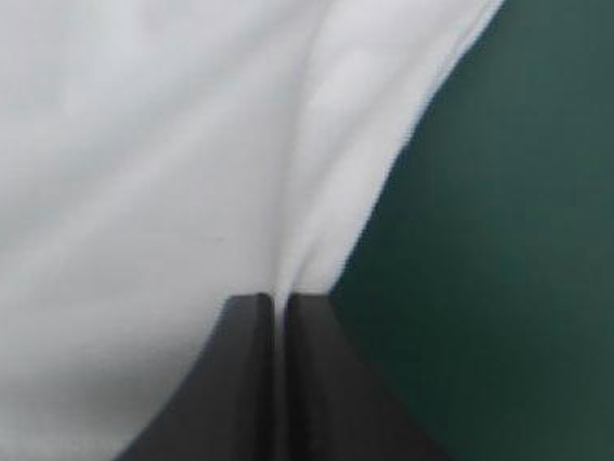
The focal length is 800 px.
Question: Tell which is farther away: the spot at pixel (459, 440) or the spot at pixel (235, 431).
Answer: The spot at pixel (459, 440)

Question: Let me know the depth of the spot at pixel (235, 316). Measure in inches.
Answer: 4.4 inches

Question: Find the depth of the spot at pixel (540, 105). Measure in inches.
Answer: 7.9 inches

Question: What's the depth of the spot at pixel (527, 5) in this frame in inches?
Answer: 7.8 inches

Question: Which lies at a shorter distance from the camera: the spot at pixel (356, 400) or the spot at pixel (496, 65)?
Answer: The spot at pixel (356, 400)

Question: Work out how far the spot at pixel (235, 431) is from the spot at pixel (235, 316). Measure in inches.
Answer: 1.1 inches

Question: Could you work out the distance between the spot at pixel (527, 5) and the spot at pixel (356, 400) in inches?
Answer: 5.5 inches

